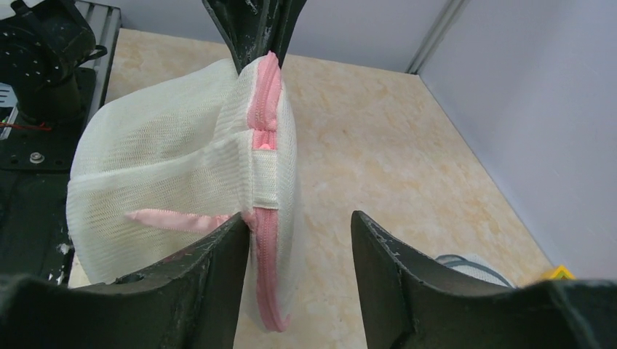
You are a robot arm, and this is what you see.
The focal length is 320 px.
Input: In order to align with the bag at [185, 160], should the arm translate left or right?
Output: Left.
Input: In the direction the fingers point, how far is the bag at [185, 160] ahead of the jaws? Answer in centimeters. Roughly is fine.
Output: 3 centimeters.
